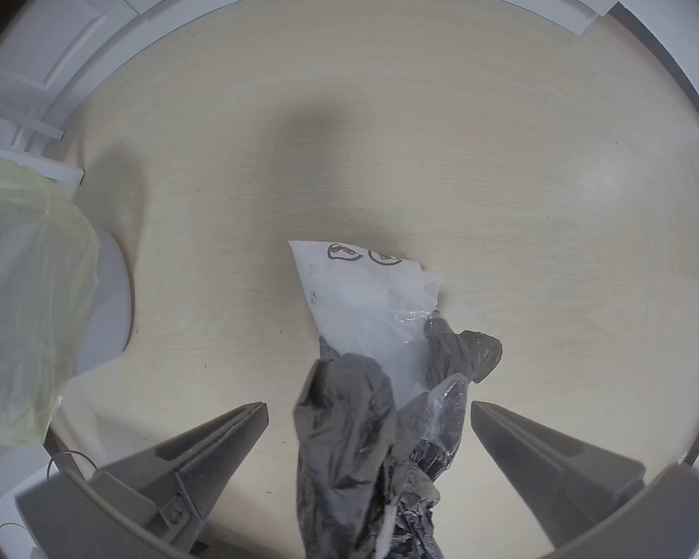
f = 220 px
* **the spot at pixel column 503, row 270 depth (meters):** 0.178
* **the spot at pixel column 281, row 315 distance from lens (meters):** 0.193
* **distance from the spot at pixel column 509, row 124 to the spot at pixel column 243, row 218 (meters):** 0.286
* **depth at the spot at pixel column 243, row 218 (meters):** 0.195
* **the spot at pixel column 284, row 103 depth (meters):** 0.190
